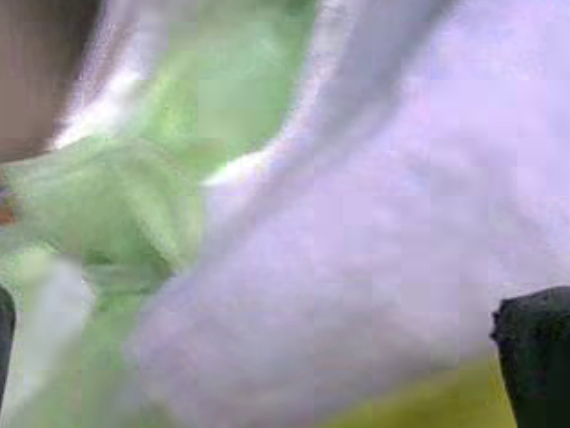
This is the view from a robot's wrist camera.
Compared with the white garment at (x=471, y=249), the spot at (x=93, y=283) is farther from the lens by 17 centimeters.
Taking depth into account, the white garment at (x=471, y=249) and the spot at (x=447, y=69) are 3 centimeters apart.
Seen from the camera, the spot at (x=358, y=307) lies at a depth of 16 centimeters.
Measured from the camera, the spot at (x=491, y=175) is 14 centimeters away.
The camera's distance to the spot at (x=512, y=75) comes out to 14 centimeters.
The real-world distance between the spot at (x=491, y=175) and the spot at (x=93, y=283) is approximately 22 centimeters.
